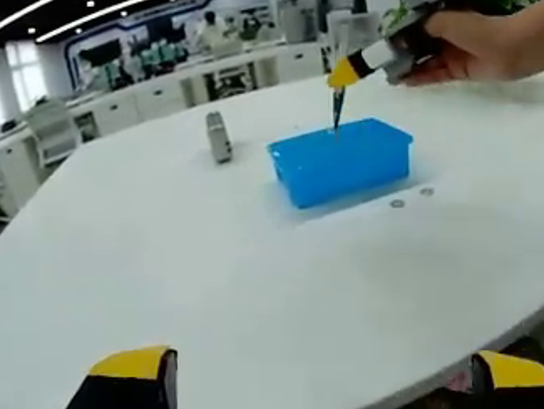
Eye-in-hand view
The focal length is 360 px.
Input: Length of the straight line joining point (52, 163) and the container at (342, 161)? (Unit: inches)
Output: ~120.1 inches
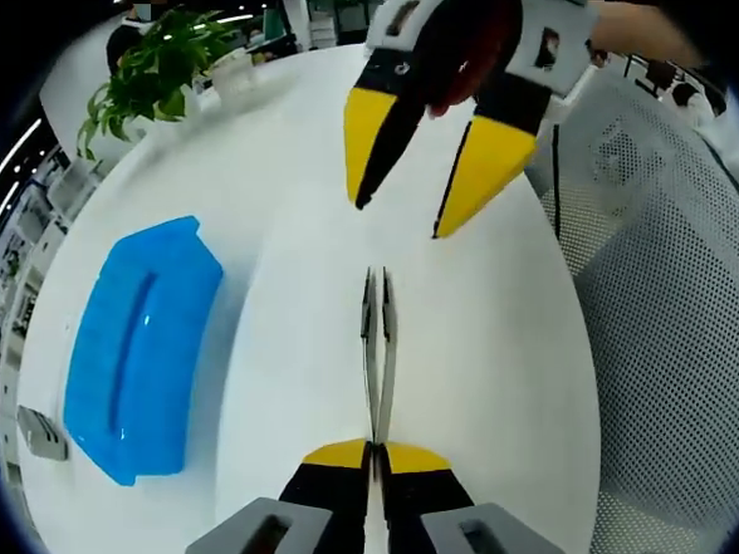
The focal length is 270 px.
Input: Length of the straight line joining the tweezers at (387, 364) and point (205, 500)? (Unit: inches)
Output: ~5.8 inches
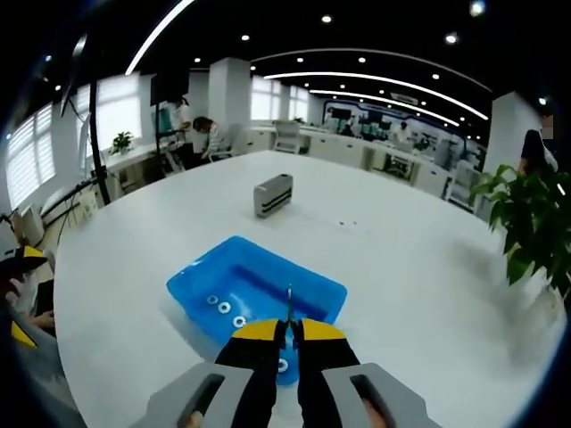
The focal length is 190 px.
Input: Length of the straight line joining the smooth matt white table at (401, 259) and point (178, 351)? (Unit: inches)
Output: ~15.0 inches
